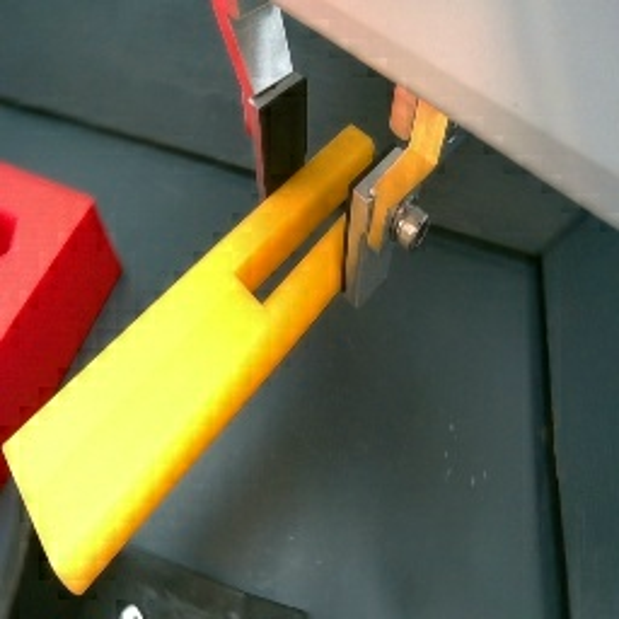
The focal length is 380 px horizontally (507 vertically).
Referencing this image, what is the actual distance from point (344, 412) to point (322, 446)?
0.02m

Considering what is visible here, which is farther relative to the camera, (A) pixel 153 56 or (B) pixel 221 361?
(A) pixel 153 56

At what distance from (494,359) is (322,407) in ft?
0.38

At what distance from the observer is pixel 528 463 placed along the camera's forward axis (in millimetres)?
215

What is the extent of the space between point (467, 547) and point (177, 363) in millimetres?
168

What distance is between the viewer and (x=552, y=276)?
25.4 cm

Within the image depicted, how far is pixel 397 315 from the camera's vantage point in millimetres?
253

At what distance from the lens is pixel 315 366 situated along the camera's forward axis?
236 mm

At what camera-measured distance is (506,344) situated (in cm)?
24.7

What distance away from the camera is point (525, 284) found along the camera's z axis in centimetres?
26.8

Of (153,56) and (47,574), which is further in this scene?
(153,56)

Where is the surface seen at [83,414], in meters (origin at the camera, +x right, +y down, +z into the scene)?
(-0.064, 0.023, 0.110)

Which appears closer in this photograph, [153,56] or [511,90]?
[511,90]

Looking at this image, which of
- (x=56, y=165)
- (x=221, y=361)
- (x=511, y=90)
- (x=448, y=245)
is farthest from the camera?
(x=56, y=165)

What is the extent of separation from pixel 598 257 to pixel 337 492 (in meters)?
0.20

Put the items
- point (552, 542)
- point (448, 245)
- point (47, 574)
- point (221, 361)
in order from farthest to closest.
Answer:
point (448, 245) → point (552, 542) → point (47, 574) → point (221, 361)

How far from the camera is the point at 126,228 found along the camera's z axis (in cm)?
27.8

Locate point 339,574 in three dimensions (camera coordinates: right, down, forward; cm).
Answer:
(1.9, 10.0, 18.8)

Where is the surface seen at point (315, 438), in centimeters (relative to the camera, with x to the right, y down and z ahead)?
(0.8, 5.6, 21.7)

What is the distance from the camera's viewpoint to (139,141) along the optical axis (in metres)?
0.32

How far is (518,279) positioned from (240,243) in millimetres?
220

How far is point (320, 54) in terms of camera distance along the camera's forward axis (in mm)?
269

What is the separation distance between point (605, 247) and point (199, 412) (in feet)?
0.86
